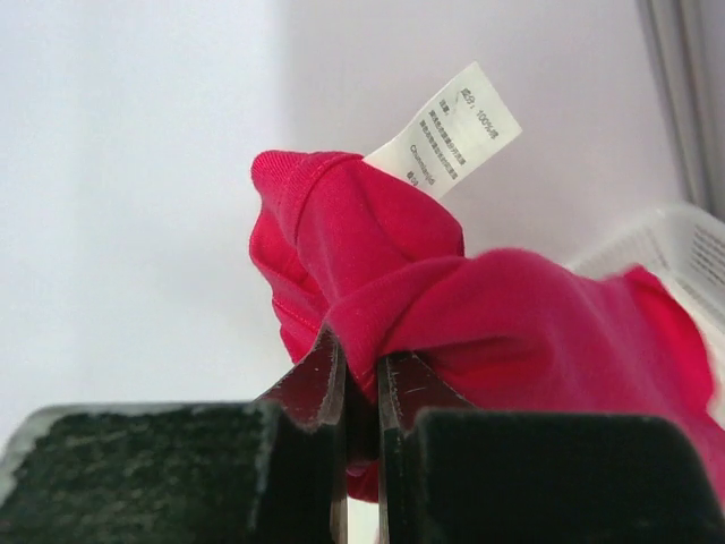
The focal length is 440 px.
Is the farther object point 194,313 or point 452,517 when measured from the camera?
point 194,313

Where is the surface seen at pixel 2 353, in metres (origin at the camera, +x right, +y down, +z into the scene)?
(-0.506, 0.108, 0.607)

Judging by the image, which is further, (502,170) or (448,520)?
(502,170)

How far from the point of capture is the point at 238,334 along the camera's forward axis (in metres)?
0.660

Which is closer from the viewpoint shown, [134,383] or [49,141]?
[49,141]

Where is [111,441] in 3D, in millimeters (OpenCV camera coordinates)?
(-19, 12, 33)

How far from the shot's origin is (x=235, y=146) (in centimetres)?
48.6

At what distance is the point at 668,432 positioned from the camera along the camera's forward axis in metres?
0.034

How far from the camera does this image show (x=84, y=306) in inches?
22.77

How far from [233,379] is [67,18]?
52.1cm

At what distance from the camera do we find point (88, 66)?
0.414 metres

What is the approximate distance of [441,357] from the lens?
128 mm

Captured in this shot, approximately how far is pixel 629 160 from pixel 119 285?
69.7 cm

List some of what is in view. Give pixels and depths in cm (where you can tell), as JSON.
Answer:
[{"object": "white care label", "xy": [448, 130]}, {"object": "pink cloth", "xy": [453, 306], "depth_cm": 12.6}]

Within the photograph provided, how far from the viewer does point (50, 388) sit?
67.0 centimetres

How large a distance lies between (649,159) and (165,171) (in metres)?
0.623

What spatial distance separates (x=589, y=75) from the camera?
1.677 feet

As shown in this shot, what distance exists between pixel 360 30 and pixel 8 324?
0.576m
